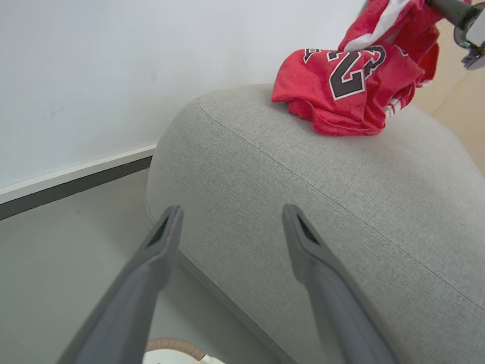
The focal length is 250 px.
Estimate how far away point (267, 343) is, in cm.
39.1
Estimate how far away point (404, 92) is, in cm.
35.9
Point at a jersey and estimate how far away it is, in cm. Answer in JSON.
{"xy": [344, 89], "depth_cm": 32.9}
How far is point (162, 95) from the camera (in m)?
0.60
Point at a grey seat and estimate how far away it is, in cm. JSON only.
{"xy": [389, 190], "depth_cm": 28.8}
